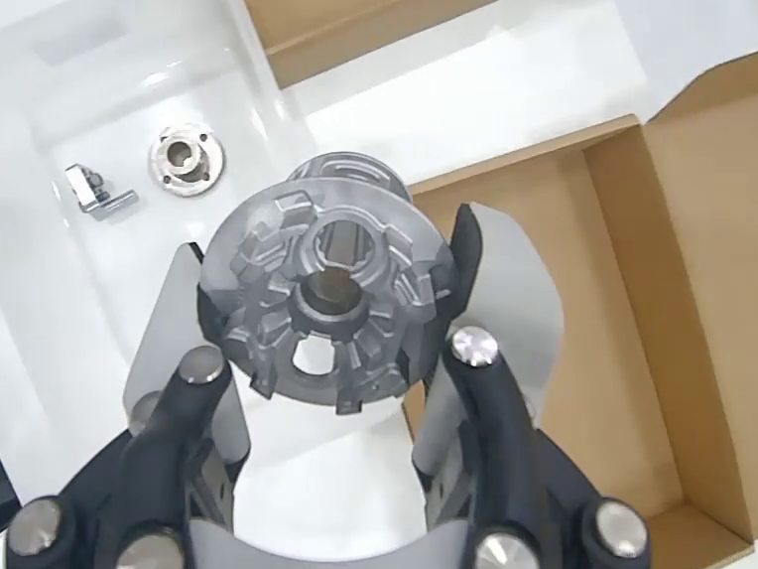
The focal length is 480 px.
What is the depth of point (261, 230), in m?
0.104
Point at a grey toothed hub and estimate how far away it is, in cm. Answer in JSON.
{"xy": [331, 253], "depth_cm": 10.6}
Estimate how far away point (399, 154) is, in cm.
38.2
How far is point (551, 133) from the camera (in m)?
0.386
